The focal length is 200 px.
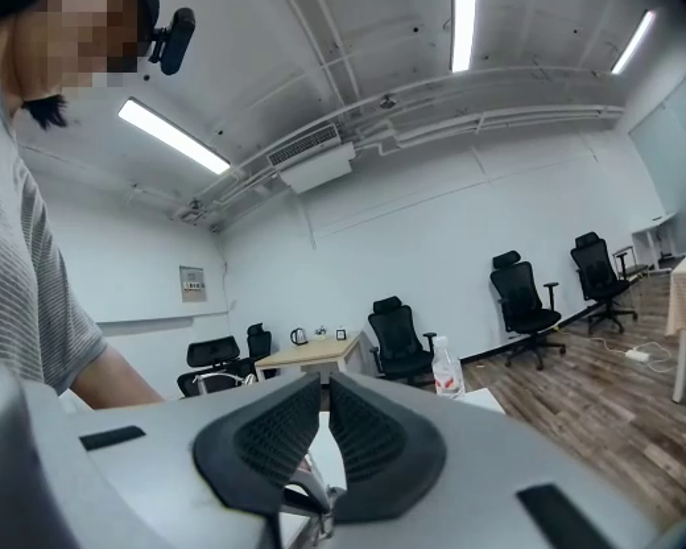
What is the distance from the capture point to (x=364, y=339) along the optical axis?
2.565 metres

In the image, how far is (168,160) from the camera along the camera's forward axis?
1773 mm

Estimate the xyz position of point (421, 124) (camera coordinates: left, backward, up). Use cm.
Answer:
(-109.5, -226.4, 199.3)

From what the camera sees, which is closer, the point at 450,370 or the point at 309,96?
the point at 450,370

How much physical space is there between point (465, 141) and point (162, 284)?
484.1cm

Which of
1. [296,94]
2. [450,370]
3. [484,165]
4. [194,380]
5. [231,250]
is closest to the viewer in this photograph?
[450,370]

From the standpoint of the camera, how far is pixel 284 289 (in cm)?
293.4

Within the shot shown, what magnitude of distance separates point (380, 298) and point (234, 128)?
2.876m

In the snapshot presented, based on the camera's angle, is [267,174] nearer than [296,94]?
No

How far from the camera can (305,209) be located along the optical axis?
9.764 feet

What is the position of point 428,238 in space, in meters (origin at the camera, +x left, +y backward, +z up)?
(-1.119, -2.534, 0.473)

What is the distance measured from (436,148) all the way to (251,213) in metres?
3.195

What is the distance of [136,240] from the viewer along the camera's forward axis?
71.17 inches

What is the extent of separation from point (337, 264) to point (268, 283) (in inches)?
45.58

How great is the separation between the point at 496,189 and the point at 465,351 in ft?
7.263

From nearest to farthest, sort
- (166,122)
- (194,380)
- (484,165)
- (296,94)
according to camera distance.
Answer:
(194,380) → (166,122) → (296,94) → (484,165)

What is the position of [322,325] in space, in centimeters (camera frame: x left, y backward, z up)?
(28.0, -273.6, -71.5)

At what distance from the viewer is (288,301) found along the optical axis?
2897mm

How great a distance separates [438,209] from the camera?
253.1 centimetres

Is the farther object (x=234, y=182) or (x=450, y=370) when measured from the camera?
(x=234, y=182)

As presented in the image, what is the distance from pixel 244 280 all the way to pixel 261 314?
0.687 metres

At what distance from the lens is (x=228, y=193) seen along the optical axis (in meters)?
2.609

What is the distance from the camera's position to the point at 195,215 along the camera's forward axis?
2629 millimetres
